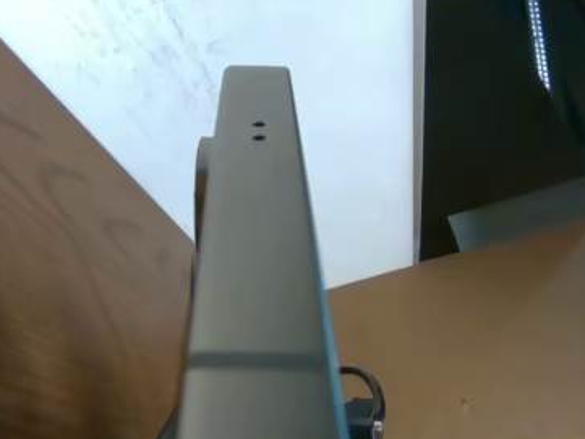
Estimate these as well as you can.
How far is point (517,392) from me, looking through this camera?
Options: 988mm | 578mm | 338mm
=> 988mm
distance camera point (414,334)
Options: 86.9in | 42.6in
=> 42.6in
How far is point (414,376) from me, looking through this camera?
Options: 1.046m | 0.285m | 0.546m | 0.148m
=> 1.046m
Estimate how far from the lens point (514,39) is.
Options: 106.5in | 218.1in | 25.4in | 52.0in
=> 25.4in
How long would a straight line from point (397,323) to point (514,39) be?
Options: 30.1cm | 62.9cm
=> 62.9cm
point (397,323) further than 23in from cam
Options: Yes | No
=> Yes
